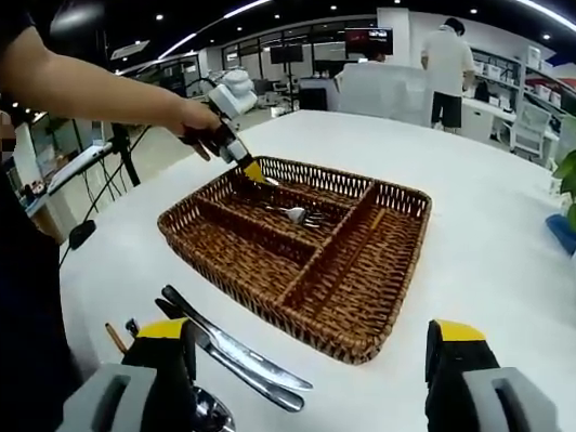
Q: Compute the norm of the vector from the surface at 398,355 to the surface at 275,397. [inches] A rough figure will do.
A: Around 5 inches, point to point.
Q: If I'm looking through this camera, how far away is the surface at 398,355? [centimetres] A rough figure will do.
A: It's about 17 centimetres away.
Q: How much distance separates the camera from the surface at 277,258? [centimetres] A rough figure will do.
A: 29 centimetres from the camera.
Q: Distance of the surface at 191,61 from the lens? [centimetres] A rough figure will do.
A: 496 centimetres.
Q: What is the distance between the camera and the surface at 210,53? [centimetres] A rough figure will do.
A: 506 centimetres, roughly.
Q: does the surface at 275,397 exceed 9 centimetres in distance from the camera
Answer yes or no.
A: Yes.
